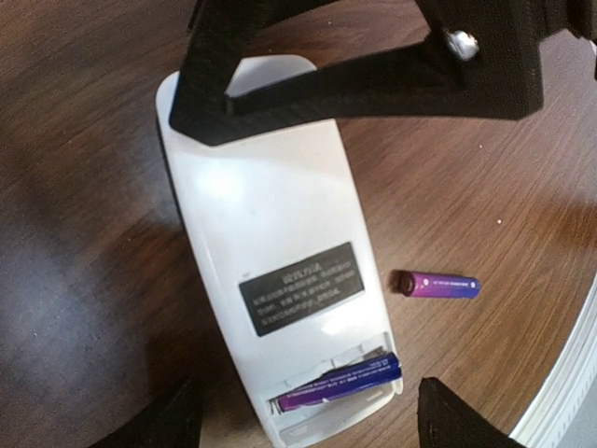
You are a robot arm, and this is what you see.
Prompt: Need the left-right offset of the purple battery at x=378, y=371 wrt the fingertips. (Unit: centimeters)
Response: Estimate: 2.3 centimeters right.

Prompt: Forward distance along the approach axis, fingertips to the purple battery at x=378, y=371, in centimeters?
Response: About 0.6 centimeters along the axis.

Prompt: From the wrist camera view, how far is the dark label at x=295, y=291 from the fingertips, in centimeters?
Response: 3.6 centimeters from the fingertips.

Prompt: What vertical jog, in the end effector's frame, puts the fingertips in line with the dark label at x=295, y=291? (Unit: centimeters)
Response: Shift 3.4 centimeters up.

